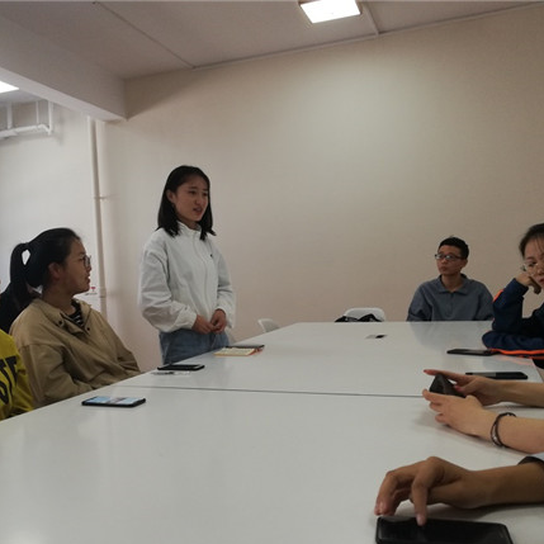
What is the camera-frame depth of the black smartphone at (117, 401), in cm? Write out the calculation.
Edge pixels: (82, 400), (145, 402)
Actual span across the view ≈ 17.1 cm
Span in the image = √((145 - 82)² + (402 - 400)²) = 63 px
Focal length ≈ 630 px
Depth = focal length × actual span / span in the image = 630 × 17.1 / 63 = 171.0 cm
